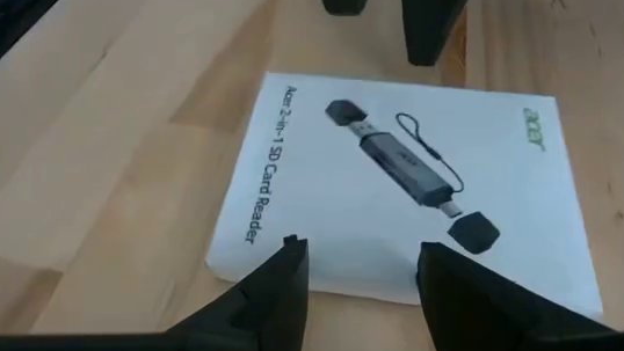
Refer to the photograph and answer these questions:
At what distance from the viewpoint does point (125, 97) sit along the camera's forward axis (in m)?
0.17

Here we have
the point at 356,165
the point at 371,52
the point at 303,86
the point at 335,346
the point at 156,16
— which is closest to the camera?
the point at 335,346

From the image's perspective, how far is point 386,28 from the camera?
0.636 ft

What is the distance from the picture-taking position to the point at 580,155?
0.469ft

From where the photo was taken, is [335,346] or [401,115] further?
[401,115]

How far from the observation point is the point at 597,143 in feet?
0.48

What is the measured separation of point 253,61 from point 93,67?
0.255 ft

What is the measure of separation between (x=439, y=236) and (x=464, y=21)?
0.427 feet

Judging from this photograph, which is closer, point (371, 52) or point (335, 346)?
point (335, 346)

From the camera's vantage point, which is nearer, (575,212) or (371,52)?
(575,212)

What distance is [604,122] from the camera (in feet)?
0.50

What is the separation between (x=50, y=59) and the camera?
193 millimetres

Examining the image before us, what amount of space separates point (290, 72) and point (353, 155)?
61 millimetres

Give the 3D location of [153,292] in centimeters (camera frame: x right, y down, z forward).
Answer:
(-5.1, 3.8, 12.3)

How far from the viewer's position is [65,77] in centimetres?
18.6

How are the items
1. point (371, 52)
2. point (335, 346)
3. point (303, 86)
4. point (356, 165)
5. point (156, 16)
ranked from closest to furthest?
point (335, 346), point (356, 165), point (303, 86), point (371, 52), point (156, 16)

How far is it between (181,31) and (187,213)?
0.362 ft

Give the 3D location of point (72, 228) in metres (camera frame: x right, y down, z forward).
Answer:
(-0.086, 0.019, 0.139)

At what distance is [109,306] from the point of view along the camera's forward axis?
122mm

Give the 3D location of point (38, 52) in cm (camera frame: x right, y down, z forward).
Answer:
(-13.6, -6.1, 19.7)

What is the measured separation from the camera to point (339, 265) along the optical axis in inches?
4.66

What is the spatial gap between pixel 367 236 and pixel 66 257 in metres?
0.10

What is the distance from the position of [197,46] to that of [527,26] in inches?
6.64
